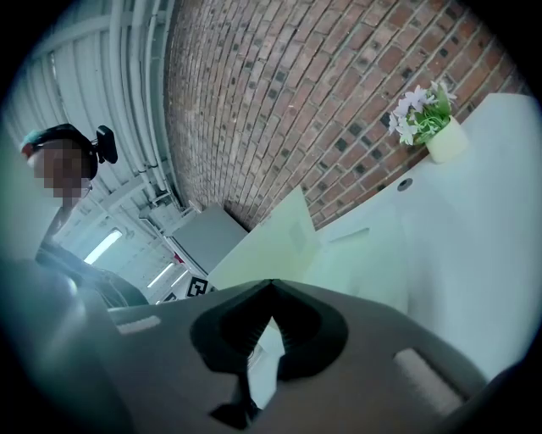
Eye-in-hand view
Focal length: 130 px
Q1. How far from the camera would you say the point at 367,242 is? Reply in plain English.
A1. Around 30 cm.

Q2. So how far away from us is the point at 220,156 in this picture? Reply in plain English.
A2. I'd say 82 cm.

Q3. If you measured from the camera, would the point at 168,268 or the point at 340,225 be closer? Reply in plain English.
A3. That's the point at 340,225.

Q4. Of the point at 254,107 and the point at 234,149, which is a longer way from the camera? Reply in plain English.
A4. Farther: the point at 234,149

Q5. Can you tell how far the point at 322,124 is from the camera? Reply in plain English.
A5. It's roughly 40 cm from the lens.

